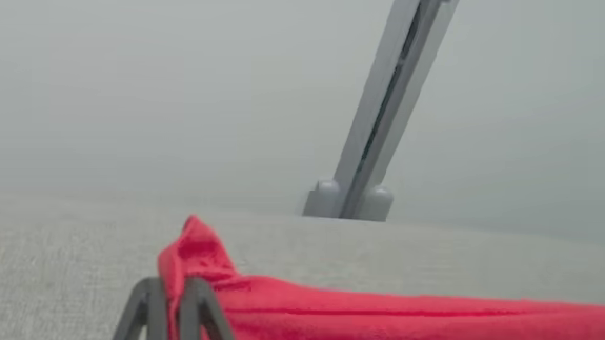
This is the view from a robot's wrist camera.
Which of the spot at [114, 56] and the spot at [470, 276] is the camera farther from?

Looks like the spot at [114, 56].

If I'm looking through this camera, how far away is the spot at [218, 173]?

About 677 mm from the camera.

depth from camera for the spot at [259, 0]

Close to 596 mm.

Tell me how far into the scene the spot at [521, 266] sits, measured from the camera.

Looks like 373 mm.

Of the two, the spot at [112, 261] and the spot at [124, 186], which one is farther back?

It's the spot at [124, 186].

